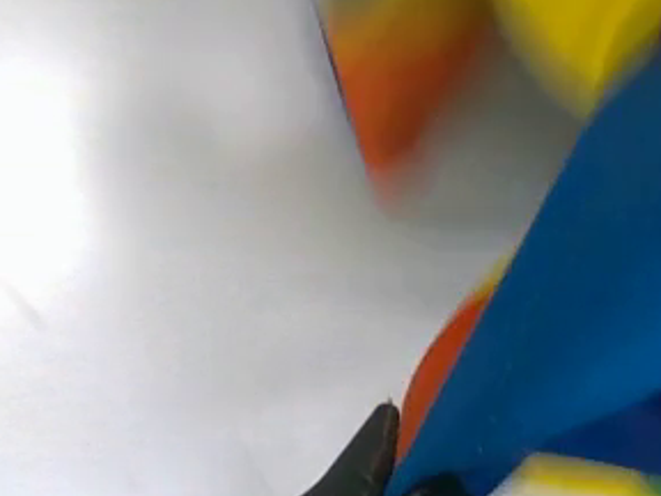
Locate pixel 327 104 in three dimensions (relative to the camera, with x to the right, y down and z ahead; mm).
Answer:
(0, -46, 300)

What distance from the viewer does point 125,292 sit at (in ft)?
0.98

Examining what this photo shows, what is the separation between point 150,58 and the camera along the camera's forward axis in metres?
0.29

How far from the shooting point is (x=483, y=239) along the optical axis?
317mm

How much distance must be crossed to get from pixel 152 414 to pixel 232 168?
3.42 inches

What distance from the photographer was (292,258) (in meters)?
0.31

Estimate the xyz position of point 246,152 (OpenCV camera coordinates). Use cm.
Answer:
(-2.6, -3.0, 29.8)

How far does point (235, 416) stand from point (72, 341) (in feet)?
0.19

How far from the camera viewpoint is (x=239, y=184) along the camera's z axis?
0.30 meters

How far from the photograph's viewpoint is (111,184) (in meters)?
0.29

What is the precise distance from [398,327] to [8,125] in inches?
5.49

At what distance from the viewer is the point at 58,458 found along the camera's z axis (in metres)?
0.31

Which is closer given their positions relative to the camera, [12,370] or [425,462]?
[425,462]

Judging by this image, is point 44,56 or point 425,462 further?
point 44,56

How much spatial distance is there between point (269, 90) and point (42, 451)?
0.14 meters

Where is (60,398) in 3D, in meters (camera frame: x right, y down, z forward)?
(-0.087, 0.049, 0.302)

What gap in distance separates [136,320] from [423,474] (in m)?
0.21

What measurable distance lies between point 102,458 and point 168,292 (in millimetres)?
61

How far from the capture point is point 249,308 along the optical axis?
0.31m

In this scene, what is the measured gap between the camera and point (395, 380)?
0.32 meters
